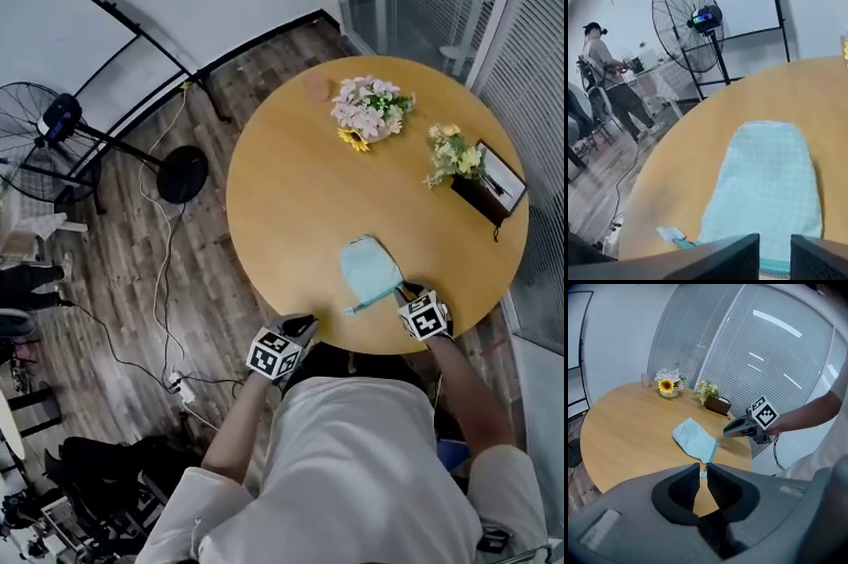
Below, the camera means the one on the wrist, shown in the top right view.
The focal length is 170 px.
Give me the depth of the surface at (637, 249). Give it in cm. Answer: I'd estimate 24.8 centimetres.
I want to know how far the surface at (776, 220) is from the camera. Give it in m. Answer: Roughly 0.176 metres.
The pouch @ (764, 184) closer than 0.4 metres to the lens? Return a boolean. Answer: True
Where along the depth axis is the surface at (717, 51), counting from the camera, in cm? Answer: Approximately 140.5 centimetres.
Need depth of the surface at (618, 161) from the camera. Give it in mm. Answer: Depth: 2620 millimetres.
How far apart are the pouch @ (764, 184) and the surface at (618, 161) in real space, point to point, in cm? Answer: About 279.0 centimetres, straight-line.
